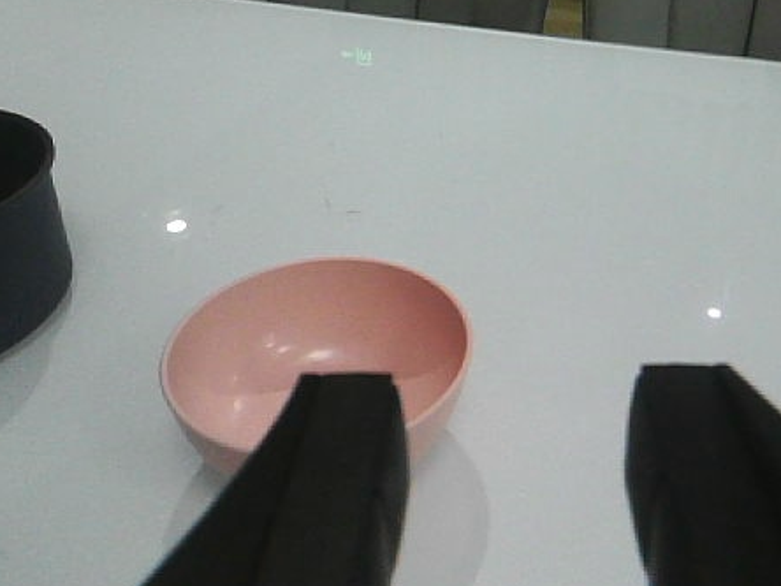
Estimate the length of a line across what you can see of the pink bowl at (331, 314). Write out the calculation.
Physical size ≈ 13.5 cm
Edge pixels: (160, 371), (468, 353)
Size in pixels = √((468 − 160)² + (371 − 353)²) = 309 px
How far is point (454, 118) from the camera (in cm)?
73.6
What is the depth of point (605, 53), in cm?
87.4
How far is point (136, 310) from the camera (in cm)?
49.8
